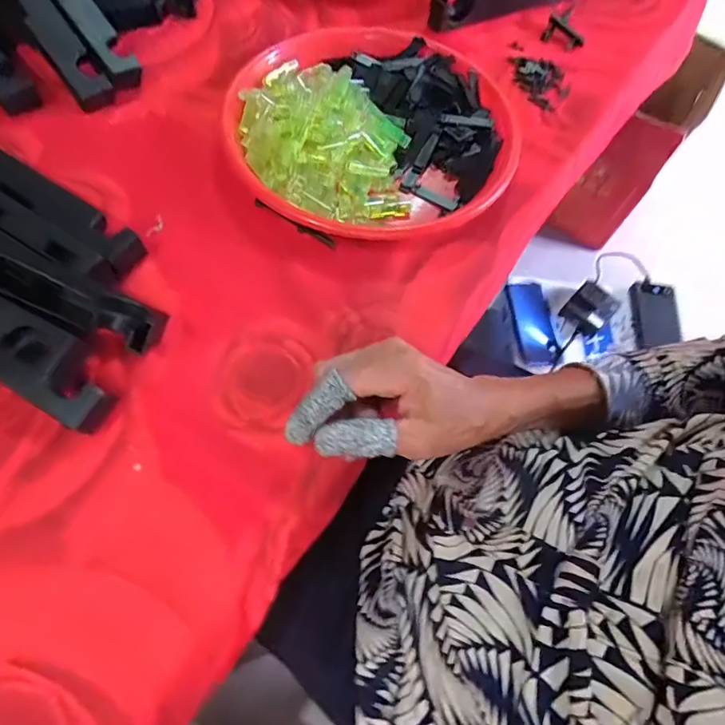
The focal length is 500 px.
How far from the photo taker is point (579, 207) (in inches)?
43.57

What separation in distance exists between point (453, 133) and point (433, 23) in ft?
0.617

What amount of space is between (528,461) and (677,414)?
11.5 cm

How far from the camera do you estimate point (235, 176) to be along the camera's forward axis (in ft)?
1.291

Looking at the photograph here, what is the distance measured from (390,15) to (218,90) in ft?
0.710

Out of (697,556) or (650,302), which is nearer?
(697,556)

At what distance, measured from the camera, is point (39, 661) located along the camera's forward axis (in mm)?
273

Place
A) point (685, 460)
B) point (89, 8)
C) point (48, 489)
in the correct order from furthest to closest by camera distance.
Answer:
1. point (89, 8)
2. point (48, 489)
3. point (685, 460)

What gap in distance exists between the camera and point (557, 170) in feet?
1.565

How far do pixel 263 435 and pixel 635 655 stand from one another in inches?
9.16

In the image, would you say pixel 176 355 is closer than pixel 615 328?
Yes

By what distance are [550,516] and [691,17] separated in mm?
836

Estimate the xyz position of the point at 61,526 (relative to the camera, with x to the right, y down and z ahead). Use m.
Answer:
(-0.185, 0.101, 0.304)

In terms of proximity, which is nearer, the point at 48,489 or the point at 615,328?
the point at 48,489

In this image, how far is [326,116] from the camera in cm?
41.6

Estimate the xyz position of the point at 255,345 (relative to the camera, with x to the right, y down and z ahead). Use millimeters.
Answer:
(-77, -12, 356)

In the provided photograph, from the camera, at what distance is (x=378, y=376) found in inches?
11.15

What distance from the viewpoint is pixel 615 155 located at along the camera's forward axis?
38.47 inches

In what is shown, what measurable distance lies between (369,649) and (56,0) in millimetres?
588

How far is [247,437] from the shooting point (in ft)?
1.066

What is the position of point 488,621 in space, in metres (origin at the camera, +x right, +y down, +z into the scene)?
(0.072, 0.148, 0.283)

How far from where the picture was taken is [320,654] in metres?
0.373

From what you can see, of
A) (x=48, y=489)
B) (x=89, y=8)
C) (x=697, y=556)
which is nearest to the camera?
(x=697, y=556)
